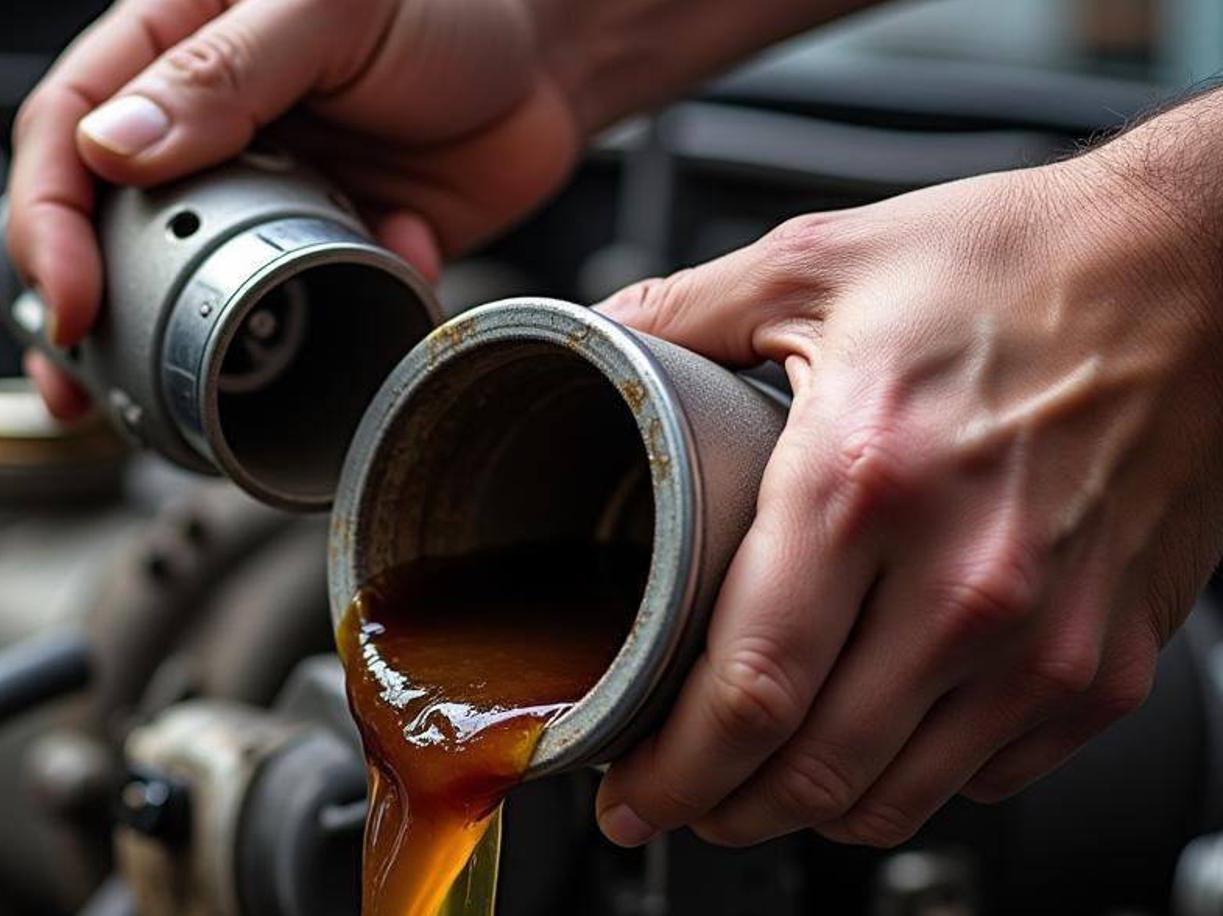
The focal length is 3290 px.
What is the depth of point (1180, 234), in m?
0.596
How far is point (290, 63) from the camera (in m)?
0.712
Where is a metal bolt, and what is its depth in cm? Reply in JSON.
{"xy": [927, 899], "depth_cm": 82.5}
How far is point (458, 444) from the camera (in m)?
0.646
